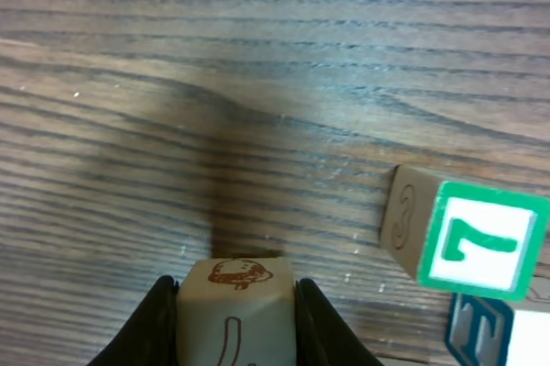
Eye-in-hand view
**Question:** Please work out how wide the separate green-topped cube is. Use centimetres.
**Answer:** 2.9 cm.

